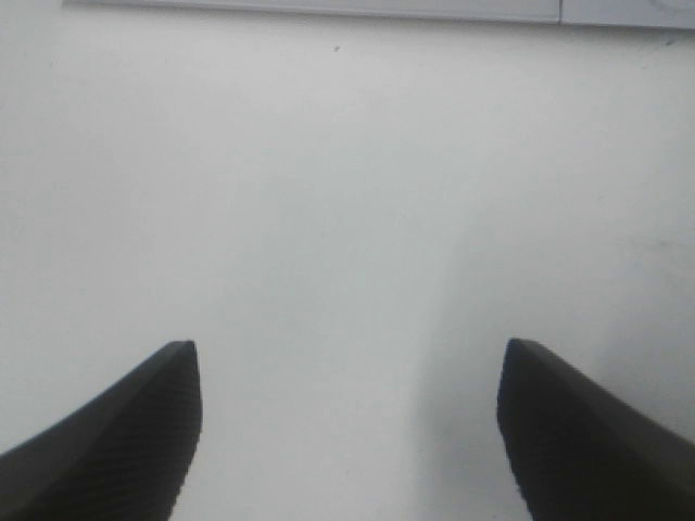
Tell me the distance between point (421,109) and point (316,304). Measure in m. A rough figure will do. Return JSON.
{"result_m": 0.11}
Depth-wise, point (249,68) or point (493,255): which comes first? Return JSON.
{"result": "point (493,255)"}
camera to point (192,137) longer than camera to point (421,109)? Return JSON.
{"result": true}
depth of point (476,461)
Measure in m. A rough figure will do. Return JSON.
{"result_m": 0.21}
